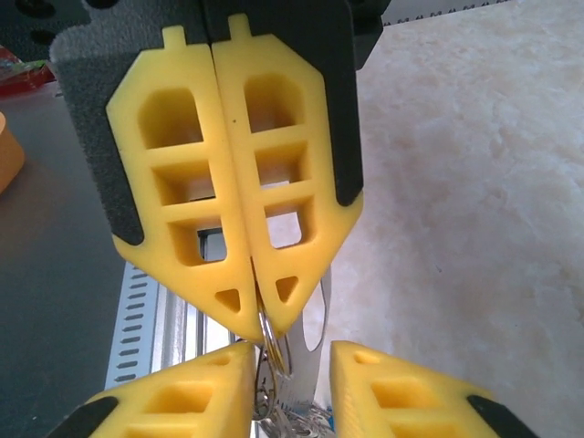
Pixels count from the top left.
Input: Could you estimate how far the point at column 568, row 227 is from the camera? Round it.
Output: 33 cm
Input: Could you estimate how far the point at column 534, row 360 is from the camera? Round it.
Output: 27 cm
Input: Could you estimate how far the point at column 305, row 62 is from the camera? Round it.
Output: 7 cm
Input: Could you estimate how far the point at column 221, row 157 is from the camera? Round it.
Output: 7 cm
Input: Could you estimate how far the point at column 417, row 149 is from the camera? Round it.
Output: 41 cm
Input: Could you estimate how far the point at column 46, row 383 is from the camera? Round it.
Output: 31 cm
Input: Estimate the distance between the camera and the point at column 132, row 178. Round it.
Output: 7 cm
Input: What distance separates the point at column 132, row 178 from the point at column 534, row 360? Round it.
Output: 32 cm
